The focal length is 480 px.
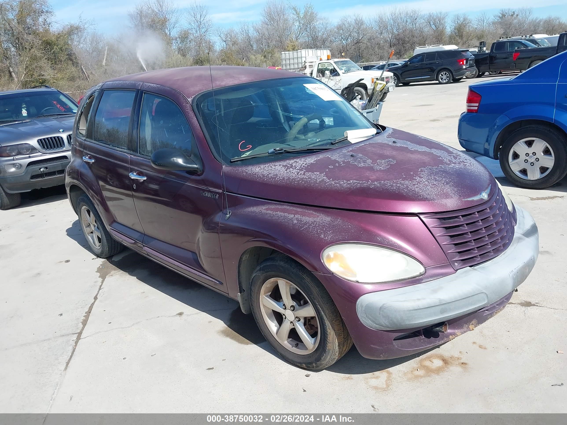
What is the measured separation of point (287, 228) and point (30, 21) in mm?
28030

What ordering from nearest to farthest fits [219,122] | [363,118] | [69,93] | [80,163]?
[219,122]
[363,118]
[80,163]
[69,93]

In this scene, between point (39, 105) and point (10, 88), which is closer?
point (39, 105)

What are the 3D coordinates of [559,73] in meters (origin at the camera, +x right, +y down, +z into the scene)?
(3.12, -1.57, 5.46)

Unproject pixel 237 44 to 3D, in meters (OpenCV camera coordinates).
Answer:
(-3.44, -12.57, 36.19)

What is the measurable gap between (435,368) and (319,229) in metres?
1.16

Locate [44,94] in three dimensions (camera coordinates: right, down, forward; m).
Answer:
(-4.43, -2.19, 8.93)

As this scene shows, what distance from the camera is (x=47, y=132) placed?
773 cm

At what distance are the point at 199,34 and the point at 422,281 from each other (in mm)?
21949

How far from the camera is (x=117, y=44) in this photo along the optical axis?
1024 inches

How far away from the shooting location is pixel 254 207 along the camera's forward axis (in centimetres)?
302

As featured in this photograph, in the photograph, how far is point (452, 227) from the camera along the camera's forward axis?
8.75 ft

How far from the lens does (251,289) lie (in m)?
3.11

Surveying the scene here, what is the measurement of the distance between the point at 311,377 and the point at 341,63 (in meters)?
17.8

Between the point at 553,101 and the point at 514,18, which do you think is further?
the point at 514,18

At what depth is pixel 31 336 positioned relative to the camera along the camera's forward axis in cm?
390

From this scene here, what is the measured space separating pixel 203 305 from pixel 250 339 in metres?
0.74

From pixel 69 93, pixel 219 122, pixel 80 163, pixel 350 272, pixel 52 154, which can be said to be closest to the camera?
pixel 350 272

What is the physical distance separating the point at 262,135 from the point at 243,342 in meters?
1.49

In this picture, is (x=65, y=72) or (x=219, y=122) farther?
(x=65, y=72)

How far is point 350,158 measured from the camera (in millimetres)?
3193

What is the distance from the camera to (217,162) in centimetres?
328

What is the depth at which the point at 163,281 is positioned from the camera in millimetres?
4617
